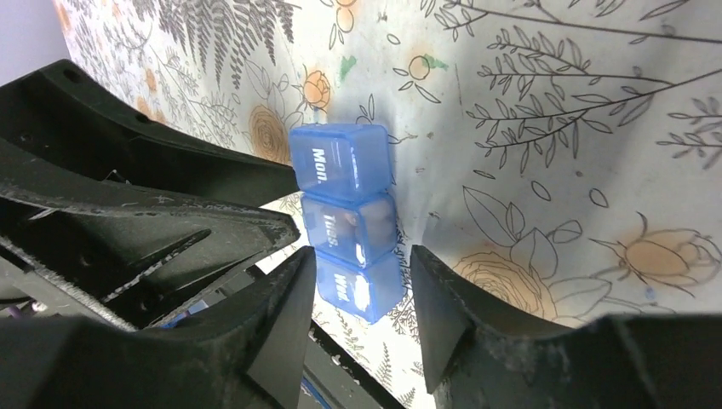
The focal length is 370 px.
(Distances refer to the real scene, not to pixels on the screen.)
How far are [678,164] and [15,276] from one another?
216mm

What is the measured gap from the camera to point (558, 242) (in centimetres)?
11.4

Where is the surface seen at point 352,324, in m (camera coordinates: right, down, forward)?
(-0.007, 0.068, 0.216)

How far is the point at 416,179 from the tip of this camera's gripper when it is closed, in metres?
0.037

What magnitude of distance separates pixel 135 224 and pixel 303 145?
72mm

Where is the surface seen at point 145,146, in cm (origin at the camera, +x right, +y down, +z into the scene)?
(-10.0, -2.9, 16.7)

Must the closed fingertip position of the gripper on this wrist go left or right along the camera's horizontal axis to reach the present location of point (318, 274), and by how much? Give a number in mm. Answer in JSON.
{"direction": "left", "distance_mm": 21}

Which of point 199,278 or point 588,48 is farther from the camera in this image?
point 199,278

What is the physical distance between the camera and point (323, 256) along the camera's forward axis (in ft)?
0.543

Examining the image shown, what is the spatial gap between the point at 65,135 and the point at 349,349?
7.29 inches

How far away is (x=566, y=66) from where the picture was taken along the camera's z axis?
0.096 m

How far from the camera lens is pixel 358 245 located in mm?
147

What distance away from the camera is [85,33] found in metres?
0.400

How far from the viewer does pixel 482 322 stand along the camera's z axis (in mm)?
73

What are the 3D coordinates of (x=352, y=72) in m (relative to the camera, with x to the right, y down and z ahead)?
(-0.005, -0.055, 0.149)

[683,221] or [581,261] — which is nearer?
[683,221]

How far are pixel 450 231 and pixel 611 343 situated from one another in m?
0.109

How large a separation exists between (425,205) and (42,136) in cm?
15.9

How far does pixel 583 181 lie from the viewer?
0.103 meters

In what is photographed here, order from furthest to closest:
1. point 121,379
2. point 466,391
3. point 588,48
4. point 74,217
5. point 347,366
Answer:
point 347,366, point 74,217, point 588,48, point 466,391, point 121,379

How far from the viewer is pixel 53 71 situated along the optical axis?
0.152 metres

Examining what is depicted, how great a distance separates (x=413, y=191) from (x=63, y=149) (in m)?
0.150

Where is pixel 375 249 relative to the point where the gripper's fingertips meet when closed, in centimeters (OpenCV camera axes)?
(0.5, -0.2, 0.2)

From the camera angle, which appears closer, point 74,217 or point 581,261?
point 581,261

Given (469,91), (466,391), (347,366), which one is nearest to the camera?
(466,391)

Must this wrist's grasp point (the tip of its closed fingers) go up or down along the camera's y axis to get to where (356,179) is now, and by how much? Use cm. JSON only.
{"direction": "up", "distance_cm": 2.9}

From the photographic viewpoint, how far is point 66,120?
0.157 m
